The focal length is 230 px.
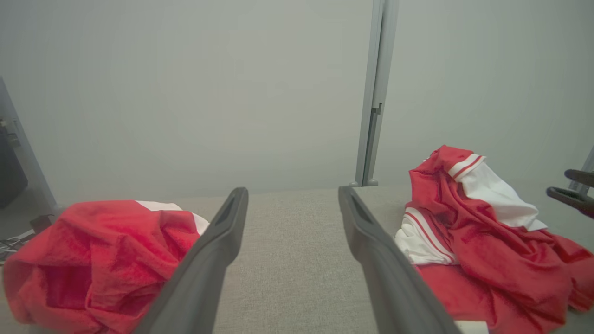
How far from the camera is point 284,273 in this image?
25.8 cm

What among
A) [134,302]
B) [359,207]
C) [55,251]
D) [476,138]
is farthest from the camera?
[476,138]

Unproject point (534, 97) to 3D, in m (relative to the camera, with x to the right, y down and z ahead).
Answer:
(0.797, -0.271, 0.723)

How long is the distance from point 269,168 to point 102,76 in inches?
19.01

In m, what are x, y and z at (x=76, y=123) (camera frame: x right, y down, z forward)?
(-0.578, -0.143, 0.577)

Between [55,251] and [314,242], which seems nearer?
[55,251]

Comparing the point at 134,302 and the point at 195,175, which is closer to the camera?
the point at 134,302

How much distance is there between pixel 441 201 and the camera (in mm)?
282

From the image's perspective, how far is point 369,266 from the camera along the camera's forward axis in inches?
2.86

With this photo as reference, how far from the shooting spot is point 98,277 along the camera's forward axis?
0.540 feet

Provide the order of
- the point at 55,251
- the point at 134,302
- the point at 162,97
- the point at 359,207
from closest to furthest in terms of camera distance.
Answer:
the point at 359,207 < the point at 55,251 < the point at 134,302 < the point at 162,97

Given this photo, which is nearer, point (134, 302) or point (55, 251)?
point (55, 251)

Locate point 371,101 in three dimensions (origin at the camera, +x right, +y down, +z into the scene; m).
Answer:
(0.224, -0.229, 0.681)

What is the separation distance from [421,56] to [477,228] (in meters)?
0.589

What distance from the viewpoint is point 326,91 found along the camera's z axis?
64.5 cm

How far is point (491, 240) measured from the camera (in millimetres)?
238

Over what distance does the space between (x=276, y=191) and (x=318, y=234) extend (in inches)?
17.26

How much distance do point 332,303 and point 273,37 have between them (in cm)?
60.0

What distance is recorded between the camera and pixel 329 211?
0.381m

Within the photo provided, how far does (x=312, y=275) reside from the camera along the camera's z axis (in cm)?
25.5

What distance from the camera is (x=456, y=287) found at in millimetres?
227

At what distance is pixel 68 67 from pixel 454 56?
102.8 cm

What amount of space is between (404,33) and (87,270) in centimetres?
79.8
